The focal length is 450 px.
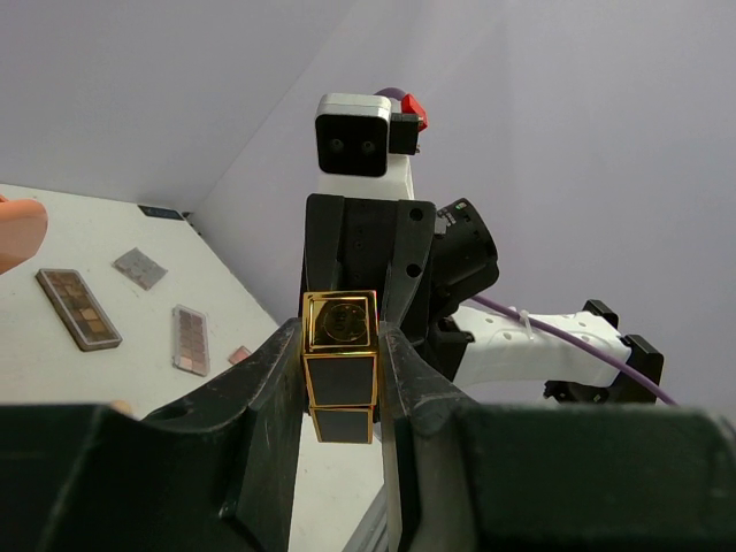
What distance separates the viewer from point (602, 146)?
776mm

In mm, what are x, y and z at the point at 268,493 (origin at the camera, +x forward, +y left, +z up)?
(81, 16, -39)

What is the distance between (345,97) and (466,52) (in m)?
0.706

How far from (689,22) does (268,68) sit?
2.385 ft

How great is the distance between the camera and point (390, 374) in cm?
9.8

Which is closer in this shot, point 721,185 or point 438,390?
point 438,390

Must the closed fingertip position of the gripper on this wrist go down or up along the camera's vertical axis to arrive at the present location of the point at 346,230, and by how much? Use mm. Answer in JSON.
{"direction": "up", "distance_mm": 45}

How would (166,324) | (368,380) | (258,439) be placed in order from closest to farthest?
(258,439) → (368,380) → (166,324)

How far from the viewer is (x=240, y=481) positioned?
0.064 meters

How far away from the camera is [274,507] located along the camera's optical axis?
0.088 m

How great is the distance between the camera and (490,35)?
2.720 feet

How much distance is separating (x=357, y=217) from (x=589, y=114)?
27.90 inches

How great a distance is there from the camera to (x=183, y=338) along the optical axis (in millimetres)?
671

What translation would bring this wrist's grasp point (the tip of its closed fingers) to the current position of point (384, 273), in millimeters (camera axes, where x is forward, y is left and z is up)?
(103, -19, 21)

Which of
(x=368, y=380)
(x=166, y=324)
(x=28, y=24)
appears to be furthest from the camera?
(x=166, y=324)

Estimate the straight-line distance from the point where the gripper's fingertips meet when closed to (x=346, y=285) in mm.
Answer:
106

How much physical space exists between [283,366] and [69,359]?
51.9 centimetres

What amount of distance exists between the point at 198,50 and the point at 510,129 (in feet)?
1.822

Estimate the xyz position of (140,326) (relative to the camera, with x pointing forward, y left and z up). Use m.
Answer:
(0.633, 0.308, -0.064)

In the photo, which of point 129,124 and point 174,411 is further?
point 129,124

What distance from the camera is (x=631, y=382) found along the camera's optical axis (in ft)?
1.406

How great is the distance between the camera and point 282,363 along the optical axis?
10.3 centimetres

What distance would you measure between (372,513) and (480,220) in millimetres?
534

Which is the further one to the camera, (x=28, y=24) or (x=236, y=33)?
(x=236, y=33)

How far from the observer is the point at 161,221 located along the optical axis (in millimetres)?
893

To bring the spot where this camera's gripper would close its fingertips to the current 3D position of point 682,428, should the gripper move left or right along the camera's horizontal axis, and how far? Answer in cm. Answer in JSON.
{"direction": "right", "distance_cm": 2.9}

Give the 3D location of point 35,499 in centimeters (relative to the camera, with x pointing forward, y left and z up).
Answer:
(3.0, 2.2, -1.5)
